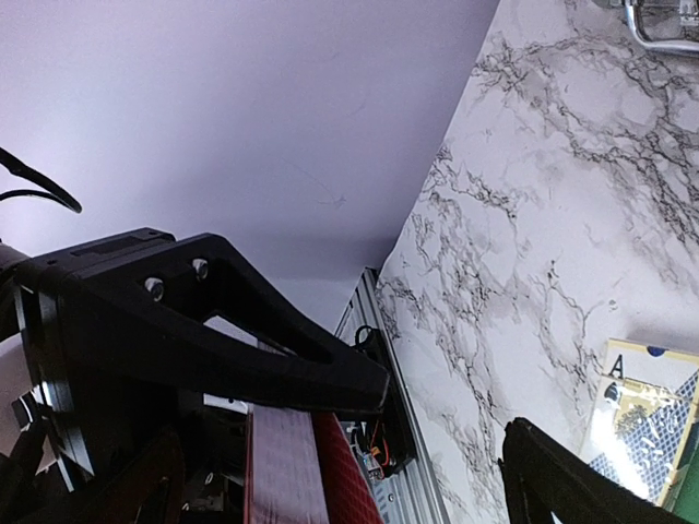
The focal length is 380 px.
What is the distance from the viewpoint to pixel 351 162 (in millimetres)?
498

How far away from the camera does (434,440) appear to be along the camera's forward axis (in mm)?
338

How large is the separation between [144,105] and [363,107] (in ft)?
0.92

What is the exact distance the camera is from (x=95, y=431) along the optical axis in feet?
0.28

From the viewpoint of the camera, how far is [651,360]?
142 mm

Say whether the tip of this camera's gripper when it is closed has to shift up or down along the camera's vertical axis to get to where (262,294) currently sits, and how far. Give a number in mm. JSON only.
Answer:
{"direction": "up", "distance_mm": 41}

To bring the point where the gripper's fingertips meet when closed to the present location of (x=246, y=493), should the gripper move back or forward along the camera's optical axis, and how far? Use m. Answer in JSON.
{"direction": "back", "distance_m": 0.035}

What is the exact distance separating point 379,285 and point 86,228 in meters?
0.47

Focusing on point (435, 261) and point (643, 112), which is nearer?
point (643, 112)

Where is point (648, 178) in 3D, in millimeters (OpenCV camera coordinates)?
(192, -50, 177)

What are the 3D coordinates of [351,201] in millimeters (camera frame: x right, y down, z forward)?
(15, -82, 535)

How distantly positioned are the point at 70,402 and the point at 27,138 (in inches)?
21.09

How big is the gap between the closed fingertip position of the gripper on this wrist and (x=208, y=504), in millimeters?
65

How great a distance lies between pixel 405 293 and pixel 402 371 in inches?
3.85

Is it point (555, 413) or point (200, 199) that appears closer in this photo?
point (555, 413)

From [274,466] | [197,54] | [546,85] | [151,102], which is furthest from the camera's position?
[151,102]

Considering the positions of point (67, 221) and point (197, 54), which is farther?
point (67, 221)

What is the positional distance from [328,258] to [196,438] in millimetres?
461

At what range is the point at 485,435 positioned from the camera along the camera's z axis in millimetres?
274

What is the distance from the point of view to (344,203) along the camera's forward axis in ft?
1.76

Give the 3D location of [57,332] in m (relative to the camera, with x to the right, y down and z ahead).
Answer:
(-0.070, 0.018, 0.073)

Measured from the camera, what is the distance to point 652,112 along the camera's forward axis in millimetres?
173

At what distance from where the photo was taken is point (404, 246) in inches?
19.44

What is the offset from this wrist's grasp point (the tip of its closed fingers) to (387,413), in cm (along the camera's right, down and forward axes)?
(5.4, 13.1, 32.6)

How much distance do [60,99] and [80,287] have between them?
488mm

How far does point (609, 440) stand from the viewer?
6.00 inches

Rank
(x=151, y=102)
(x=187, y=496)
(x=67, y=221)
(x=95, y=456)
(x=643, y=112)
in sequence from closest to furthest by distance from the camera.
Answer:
(x=95, y=456) → (x=187, y=496) → (x=643, y=112) → (x=151, y=102) → (x=67, y=221)
